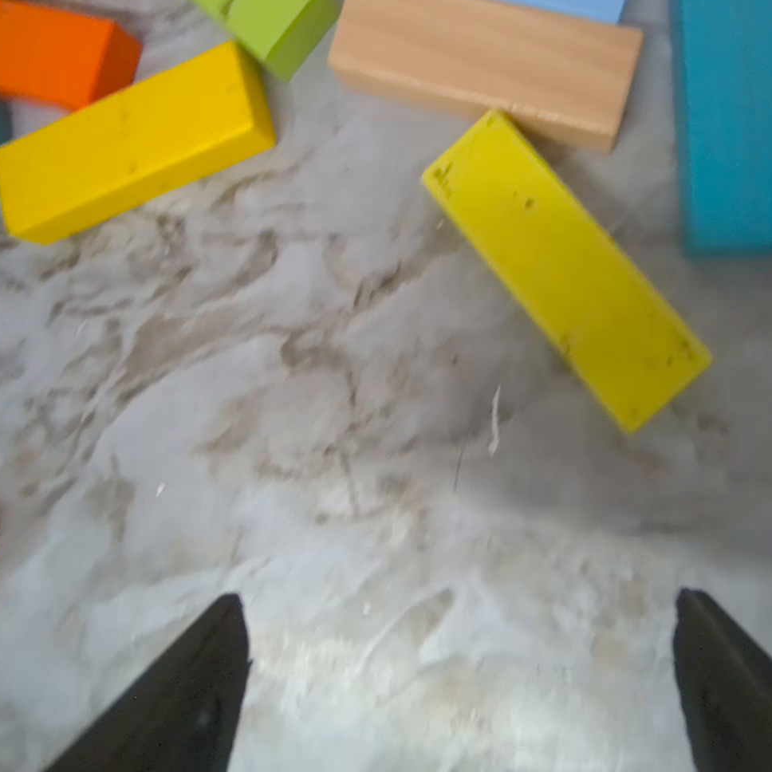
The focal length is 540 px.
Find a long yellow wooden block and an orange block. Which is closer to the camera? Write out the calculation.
Long yellow wooden block: at (594, 304), depth ≈ 14.4 cm
Orange block: at (14, 48), depth ≈ 18.2 cm
Comparison: 14.4 < 18.2
Closer: long yellow wooden block
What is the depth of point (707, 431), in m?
0.150
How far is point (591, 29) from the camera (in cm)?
15.1
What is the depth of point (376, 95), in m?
0.173
